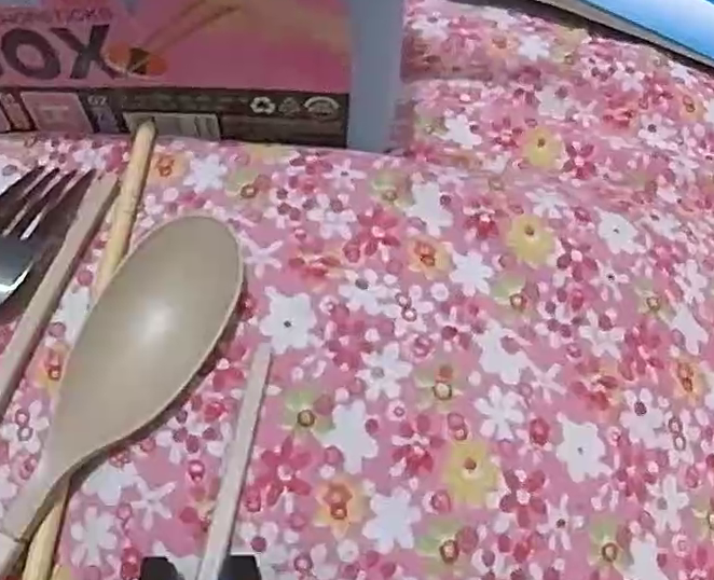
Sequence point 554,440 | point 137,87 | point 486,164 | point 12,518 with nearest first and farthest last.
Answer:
point 12,518 < point 554,440 < point 137,87 < point 486,164

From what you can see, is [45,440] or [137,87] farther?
[137,87]

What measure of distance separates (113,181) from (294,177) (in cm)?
4.6

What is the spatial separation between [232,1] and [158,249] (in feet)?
0.195

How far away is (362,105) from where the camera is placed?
0.556 feet

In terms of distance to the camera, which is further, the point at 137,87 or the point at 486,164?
the point at 486,164

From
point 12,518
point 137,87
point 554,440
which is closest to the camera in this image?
point 12,518

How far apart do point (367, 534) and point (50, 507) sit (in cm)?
6.4

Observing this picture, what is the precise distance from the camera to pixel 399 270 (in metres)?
0.153

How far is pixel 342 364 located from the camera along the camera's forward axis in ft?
0.460

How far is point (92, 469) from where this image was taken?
12.5 centimetres

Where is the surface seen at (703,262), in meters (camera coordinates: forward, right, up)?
(0.164, 0.096, 0.011)

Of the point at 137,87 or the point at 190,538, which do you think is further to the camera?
the point at 137,87

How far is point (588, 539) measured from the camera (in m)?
0.124

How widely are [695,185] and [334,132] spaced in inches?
4.42

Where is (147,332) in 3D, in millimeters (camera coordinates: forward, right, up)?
(134, -44, -9)

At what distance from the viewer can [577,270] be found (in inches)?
6.20

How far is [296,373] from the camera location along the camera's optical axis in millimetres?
139

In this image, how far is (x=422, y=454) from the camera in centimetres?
13.1

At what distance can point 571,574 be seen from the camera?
120 mm

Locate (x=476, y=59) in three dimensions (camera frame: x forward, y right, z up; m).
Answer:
(0.210, 0.042, 0.077)

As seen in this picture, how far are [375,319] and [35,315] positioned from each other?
3.05 inches

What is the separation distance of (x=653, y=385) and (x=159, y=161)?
13.5 cm
